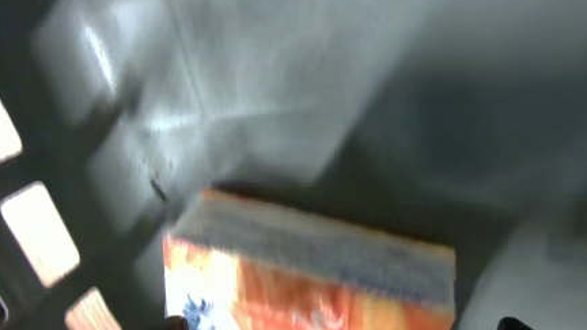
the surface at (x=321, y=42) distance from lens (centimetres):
10.5
